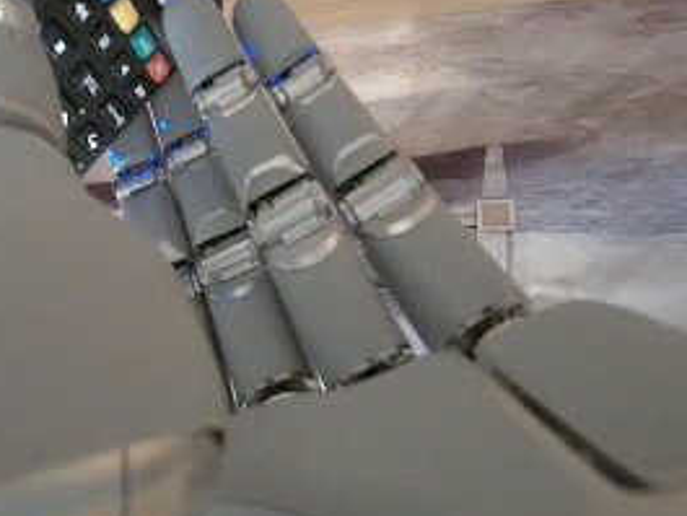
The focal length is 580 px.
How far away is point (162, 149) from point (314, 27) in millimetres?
538

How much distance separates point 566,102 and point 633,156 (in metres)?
0.07

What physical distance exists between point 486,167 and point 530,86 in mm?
74

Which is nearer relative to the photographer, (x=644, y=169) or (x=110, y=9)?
(x=110, y=9)

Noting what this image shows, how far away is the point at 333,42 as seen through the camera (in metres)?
0.63

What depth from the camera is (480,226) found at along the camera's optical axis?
0.57 m

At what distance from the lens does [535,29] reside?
585 millimetres

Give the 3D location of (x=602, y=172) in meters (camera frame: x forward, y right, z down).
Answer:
(0.553, 0.200, -0.066)

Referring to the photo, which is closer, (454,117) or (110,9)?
(110,9)

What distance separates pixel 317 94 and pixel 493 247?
1.514 ft

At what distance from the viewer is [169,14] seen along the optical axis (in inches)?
4.89

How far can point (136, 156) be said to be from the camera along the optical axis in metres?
0.13

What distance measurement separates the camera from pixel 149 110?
0.13m

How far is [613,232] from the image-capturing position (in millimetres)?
548

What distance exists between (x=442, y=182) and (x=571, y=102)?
117mm

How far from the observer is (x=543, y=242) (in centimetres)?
55.7

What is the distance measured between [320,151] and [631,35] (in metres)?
0.53

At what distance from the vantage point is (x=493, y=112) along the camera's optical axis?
22.84 inches

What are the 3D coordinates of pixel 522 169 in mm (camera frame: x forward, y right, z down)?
(567, 145, -72)

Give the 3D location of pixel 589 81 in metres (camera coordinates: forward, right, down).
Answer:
(0.567, 0.196, -0.139)
